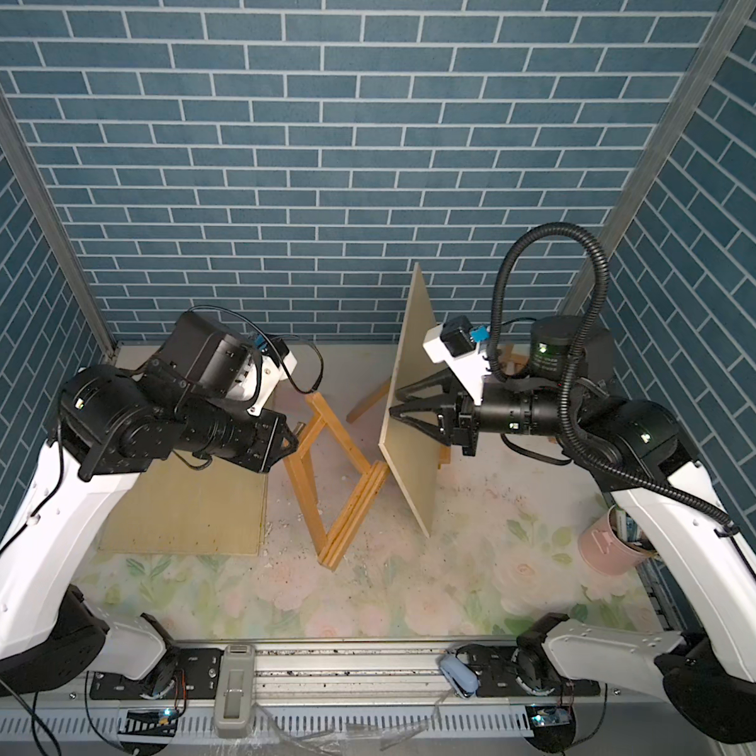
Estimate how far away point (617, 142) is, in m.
0.877
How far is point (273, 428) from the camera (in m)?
0.477
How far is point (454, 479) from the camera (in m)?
0.984
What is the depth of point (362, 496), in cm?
73.1
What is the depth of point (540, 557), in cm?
89.0
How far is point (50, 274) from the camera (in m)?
1.011
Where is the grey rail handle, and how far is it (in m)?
(235, 688), 0.723 m
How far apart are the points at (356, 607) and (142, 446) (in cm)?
61.5
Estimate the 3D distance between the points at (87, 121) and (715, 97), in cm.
108.3
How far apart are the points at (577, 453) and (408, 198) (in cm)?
69.3
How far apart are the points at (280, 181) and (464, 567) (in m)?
0.831
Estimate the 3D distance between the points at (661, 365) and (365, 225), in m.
0.640
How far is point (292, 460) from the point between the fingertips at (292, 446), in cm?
1.9
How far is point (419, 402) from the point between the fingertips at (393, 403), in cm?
5.0
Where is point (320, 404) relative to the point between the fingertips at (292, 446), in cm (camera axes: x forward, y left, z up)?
3.4, -3.7, 5.1
